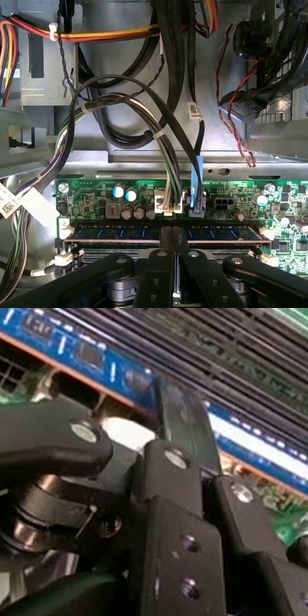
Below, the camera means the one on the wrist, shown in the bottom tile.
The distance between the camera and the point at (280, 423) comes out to nineteen centimetres.
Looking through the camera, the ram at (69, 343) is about sixteen centimetres away.
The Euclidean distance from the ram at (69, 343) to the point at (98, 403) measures two centimetres.
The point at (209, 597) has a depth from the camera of eight centimetres.
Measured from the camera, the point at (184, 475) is twelve centimetres away.
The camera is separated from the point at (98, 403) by eighteen centimetres.
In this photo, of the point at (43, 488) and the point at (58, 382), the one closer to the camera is the point at (43, 488).
